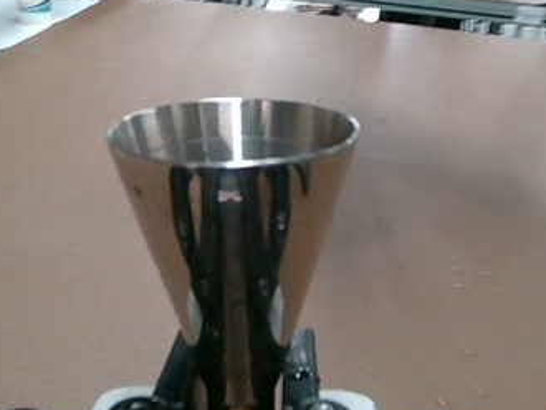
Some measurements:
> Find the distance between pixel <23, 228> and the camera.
Around 43.8 centimetres
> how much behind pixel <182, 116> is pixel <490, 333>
Around 24.9 centimetres
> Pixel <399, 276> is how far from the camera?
Around 43.0 centimetres
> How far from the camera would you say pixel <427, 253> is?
Around 46.1 centimetres
